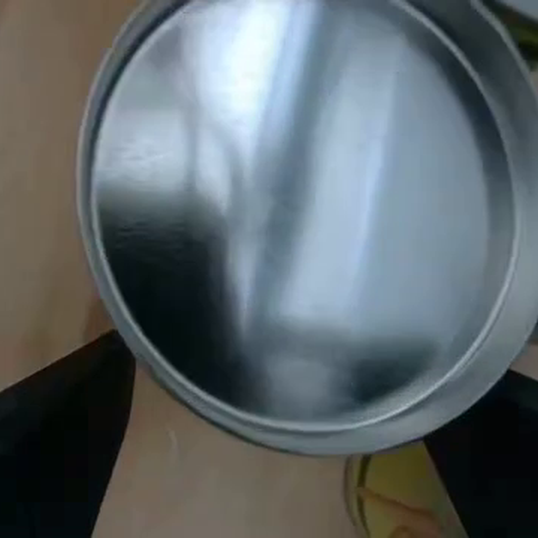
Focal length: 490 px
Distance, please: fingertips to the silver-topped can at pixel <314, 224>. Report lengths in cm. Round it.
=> The fingertips are 4cm from the silver-topped can at pixel <314, 224>.
